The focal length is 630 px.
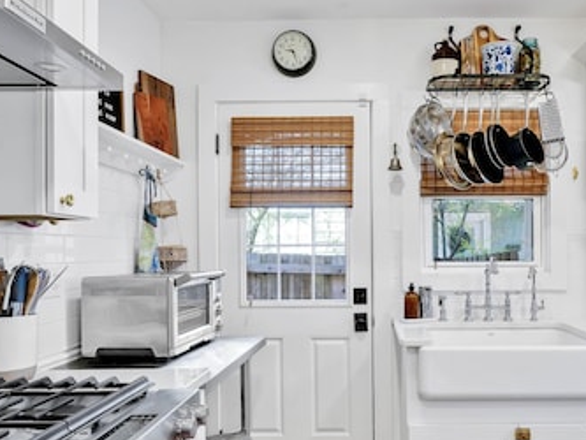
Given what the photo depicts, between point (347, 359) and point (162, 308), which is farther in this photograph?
point (347, 359)

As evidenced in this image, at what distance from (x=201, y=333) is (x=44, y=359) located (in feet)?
1.93

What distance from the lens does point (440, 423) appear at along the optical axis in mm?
2423

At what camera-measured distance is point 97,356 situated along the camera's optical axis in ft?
7.67

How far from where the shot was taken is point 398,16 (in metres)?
3.29

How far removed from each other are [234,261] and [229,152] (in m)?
0.57

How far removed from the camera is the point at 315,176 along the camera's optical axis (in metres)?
3.31

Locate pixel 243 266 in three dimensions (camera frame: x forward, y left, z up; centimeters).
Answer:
(338, 25, -25)

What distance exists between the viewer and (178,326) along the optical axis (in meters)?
2.33

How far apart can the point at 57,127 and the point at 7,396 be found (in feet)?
2.37

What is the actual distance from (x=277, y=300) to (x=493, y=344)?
1143 mm

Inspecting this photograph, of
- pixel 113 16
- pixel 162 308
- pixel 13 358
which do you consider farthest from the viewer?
pixel 113 16

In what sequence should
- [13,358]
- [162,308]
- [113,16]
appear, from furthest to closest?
[113,16] → [162,308] → [13,358]

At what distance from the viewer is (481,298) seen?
3.15 m

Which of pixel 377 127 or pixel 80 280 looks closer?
pixel 80 280

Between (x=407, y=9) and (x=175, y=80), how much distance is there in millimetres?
1248

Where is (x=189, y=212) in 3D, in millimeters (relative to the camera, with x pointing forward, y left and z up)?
(3416, 532, 34)

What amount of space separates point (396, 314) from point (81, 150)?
1828mm

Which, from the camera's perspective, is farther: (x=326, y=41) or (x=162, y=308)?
(x=326, y=41)

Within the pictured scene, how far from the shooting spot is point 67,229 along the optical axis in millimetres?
2442

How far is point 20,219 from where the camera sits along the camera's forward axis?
1816 millimetres

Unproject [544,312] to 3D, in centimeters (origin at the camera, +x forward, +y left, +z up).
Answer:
(310, -130, -47)

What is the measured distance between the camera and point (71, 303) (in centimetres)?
244
